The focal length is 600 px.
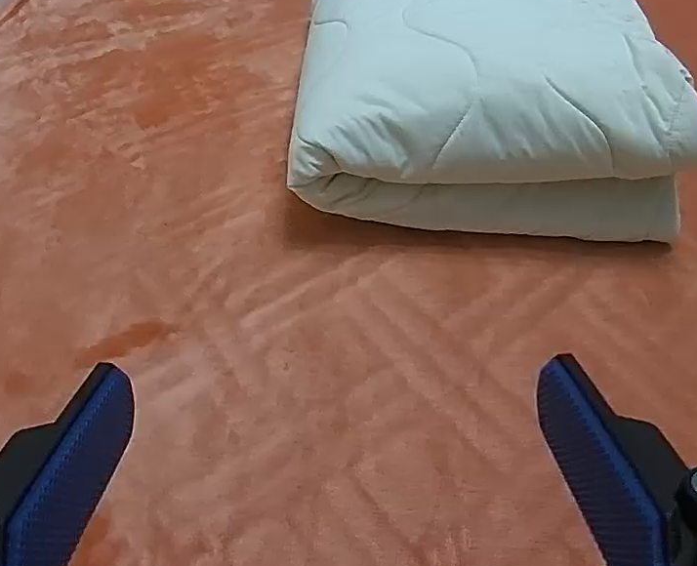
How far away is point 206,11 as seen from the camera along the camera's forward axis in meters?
0.567

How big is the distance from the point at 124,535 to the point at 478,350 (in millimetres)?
203

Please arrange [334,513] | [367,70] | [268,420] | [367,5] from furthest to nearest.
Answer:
[367,5] > [367,70] > [268,420] > [334,513]

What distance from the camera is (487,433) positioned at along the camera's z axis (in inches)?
11.34

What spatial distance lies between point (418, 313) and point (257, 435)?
11.2cm

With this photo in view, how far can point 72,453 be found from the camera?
3.43 inches

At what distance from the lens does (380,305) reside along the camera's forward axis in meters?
0.339

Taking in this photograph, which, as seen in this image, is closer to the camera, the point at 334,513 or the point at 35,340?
the point at 334,513

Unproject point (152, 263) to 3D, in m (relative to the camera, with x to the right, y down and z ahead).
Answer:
(-0.119, -0.010, 0.356)

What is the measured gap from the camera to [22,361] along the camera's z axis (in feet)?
0.994

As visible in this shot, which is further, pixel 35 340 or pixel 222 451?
pixel 35 340

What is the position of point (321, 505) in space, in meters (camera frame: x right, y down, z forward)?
(-0.012, 0.103, 0.265)

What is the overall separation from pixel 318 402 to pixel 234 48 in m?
0.359

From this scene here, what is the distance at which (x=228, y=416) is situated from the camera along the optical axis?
0.294 m

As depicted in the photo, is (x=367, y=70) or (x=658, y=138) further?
(x=367, y=70)

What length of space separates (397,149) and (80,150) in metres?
0.253

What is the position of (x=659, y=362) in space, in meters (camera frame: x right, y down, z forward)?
(0.176, 0.050, 0.310)

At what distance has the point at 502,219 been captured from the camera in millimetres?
356

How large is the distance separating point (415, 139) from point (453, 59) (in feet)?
0.185

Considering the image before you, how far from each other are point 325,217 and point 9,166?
0.254 meters

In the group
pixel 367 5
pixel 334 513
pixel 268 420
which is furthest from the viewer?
pixel 367 5

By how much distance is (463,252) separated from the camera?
36.4 cm

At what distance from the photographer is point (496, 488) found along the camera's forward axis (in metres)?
0.270
